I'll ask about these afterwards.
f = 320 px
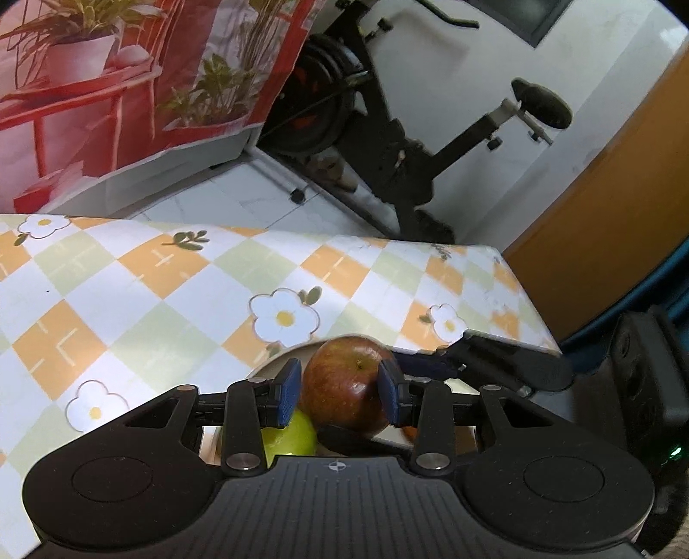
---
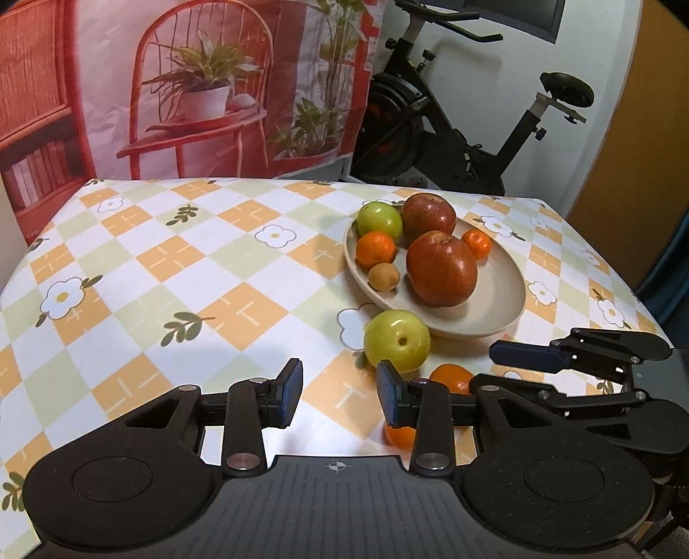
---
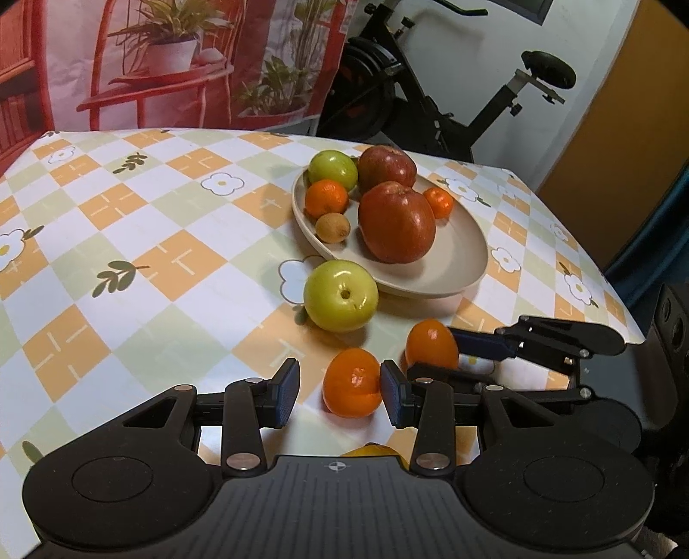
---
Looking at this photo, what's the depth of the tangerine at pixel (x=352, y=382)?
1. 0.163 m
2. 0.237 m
1.
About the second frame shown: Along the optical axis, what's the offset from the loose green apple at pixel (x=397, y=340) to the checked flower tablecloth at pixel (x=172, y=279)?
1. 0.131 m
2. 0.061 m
2.
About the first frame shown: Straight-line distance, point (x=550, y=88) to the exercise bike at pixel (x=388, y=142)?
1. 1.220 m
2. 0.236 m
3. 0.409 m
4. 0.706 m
4.
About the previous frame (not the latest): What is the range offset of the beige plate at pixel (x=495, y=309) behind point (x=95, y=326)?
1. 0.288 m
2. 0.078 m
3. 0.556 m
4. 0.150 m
2.
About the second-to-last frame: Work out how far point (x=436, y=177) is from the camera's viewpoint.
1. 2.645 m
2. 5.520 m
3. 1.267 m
3.
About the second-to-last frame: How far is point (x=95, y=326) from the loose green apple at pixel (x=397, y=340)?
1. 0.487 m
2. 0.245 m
2.
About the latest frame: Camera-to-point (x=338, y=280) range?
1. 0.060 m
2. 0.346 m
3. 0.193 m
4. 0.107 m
3.
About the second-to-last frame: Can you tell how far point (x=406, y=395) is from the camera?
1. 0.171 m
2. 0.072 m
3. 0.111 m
3.
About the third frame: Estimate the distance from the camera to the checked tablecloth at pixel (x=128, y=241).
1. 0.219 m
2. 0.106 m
1.
